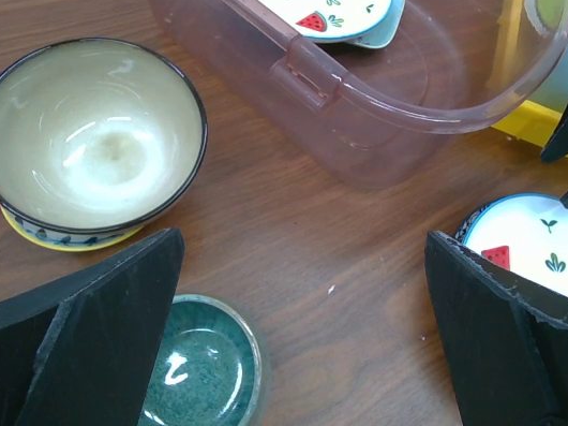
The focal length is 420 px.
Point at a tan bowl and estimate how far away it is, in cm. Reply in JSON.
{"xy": [88, 142], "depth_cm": 29.1}
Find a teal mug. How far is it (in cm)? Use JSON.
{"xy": [200, 367], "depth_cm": 29.8}
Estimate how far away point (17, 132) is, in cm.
25.5
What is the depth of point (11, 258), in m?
0.326
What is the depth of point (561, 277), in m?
0.369
